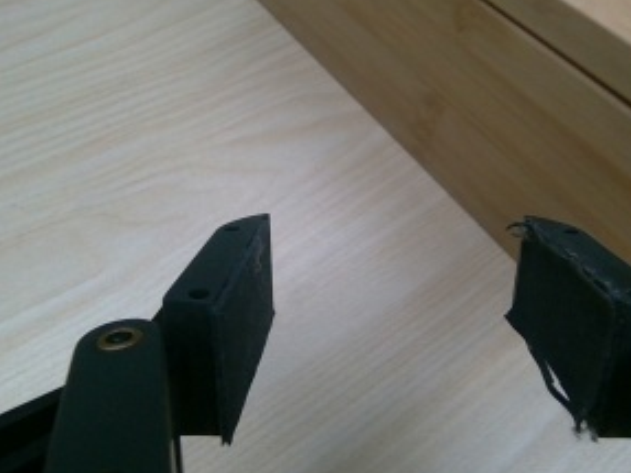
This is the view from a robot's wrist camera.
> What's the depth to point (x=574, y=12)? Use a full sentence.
The estimated depth of point (x=574, y=12) from the camera is 10.3 cm.
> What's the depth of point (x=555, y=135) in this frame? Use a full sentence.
Point (x=555, y=135) appears at a camera distance of 12.4 cm.
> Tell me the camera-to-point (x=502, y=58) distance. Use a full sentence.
From the viewpoint of this photo, point (x=502, y=58) is 12.8 cm away.
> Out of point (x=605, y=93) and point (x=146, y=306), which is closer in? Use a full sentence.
Checking point (x=605, y=93) against point (x=146, y=306), the one with less depth is point (x=605, y=93).
